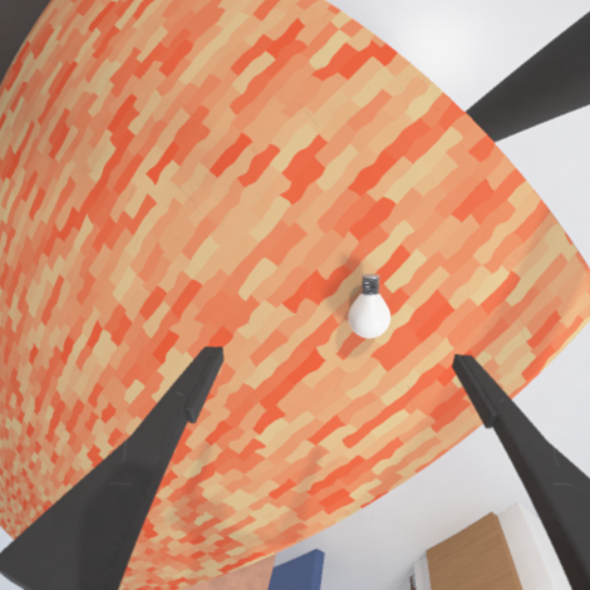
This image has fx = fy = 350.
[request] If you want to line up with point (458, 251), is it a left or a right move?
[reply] Right.
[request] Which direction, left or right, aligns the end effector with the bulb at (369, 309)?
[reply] Right.
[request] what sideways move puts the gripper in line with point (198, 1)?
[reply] 4.7 inches left.
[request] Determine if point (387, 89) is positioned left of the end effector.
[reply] Nope.
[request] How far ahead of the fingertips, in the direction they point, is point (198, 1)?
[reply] 7.2 inches.
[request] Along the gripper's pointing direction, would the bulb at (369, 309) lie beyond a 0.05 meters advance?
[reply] Yep.
